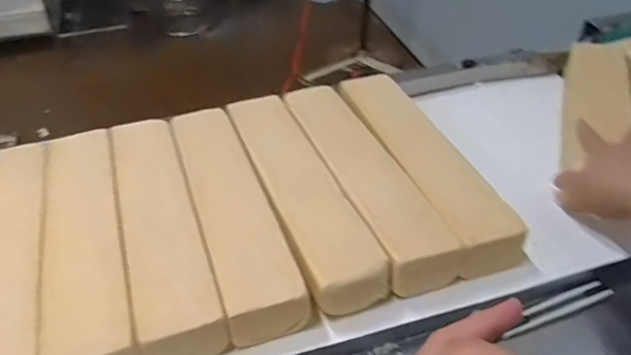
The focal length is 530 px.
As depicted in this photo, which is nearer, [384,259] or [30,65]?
[384,259]

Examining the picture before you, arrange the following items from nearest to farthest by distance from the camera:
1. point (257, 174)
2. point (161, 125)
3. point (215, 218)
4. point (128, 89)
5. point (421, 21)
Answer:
point (215, 218) < point (257, 174) < point (161, 125) < point (421, 21) < point (128, 89)

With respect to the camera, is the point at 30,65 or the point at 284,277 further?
the point at 30,65

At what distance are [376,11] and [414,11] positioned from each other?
0.234 m

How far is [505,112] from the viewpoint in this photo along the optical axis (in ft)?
2.744

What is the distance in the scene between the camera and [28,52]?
2.537 meters

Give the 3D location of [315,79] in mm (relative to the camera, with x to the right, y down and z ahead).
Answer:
(3, -421, 2320)

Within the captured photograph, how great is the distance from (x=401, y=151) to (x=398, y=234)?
13.7cm

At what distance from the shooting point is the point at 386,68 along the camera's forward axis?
242.0 centimetres

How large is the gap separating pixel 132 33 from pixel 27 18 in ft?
1.530

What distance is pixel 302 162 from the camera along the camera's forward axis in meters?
0.623

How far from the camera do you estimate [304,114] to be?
69.9 cm

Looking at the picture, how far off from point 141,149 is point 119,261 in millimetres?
182

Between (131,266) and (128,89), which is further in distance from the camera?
(128,89)

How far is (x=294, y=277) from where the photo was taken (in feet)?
1.590

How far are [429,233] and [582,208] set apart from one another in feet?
0.639

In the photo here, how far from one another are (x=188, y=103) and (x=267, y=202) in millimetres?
2432

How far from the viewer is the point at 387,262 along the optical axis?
19.61 inches

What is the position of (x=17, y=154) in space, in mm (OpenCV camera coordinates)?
(-355, -28, 634)

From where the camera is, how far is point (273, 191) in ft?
1.907

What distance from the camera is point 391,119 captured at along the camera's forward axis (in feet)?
2.222

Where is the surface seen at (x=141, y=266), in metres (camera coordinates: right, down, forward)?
(-0.163, 0.084, 0.497)

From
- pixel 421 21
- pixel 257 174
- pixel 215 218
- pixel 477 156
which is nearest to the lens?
pixel 215 218
